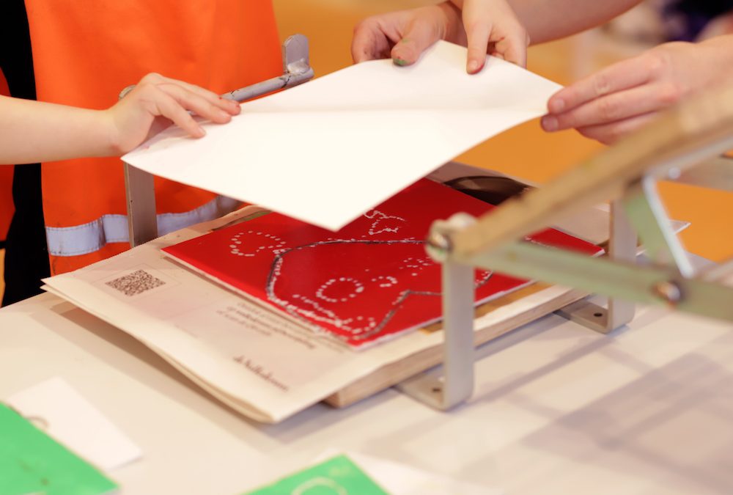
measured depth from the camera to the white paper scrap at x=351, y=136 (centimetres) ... 98.4
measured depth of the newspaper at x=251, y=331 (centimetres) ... 97.0
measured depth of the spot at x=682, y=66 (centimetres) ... 102.1
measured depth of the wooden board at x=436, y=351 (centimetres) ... 94.8
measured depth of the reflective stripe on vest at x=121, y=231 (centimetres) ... 131.6
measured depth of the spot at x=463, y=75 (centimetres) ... 112.7
